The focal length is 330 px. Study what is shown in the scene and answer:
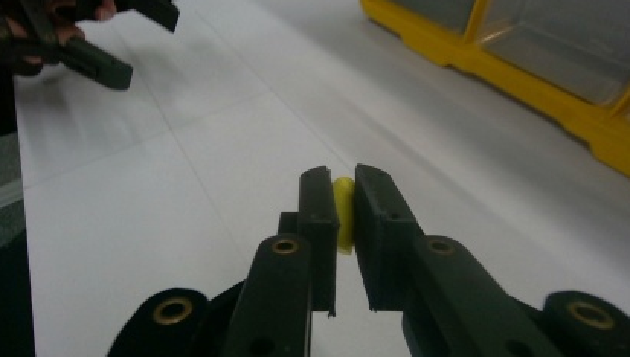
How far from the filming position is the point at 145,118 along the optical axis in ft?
0.904

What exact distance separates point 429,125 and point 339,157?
79 millimetres

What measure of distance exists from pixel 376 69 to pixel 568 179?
6.97 inches

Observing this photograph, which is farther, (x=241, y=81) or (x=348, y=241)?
(x=241, y=81)

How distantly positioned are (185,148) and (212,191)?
51 millimetres

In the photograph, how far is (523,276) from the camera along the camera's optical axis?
7.15 inches

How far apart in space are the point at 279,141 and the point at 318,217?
0.183 meters

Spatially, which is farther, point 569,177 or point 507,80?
point 507,80

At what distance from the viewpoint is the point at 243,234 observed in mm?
204

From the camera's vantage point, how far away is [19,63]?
0.276 m

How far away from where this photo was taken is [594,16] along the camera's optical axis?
0.689ft

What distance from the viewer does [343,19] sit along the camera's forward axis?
378 millimetres

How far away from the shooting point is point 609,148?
0.725 feet

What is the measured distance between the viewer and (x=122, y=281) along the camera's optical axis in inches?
7.28

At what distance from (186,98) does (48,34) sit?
10.3cm

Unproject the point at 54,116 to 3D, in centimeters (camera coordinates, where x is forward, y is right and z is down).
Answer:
(27.8, -22.2, -5.3)

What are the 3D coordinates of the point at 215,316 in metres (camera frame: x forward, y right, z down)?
(0.062, -0.019, 0.026)

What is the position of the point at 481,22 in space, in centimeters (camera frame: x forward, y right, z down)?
(27.3, 13.7, -12.9)

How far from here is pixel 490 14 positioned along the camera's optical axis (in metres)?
0.265

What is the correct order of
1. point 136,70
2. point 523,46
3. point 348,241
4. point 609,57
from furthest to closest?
1. point 136,70
2. point 523,46
3. point 609,57
4. point 348,241

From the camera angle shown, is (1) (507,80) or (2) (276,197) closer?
(2) (276,197)

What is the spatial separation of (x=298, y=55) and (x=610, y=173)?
0.270 m

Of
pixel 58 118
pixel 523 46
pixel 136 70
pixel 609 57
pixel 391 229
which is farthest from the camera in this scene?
pixel 136 70
